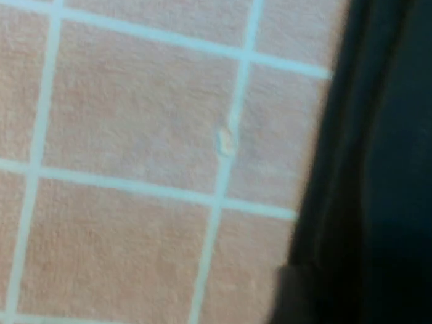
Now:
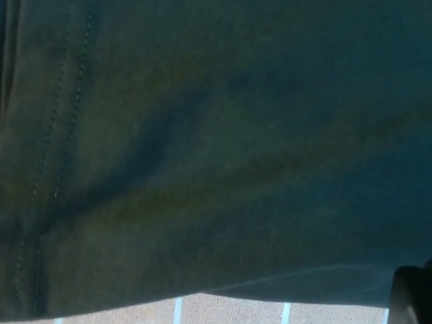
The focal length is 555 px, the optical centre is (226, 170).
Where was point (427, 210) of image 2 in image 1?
out of view
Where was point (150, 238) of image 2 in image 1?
out of view
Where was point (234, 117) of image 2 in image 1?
out of view
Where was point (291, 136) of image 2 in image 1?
out of view
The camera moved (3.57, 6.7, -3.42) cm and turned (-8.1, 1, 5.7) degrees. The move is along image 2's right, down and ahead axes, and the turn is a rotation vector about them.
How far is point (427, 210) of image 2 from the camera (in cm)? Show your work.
Same point in image 1: out of view, so can't triangulate
Estimated depth ≈ 21.1 cm
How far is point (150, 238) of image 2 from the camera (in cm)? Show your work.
Same point in image 1: out of view, so can't triangulate
Estimated depth ≈ 20.4 cm
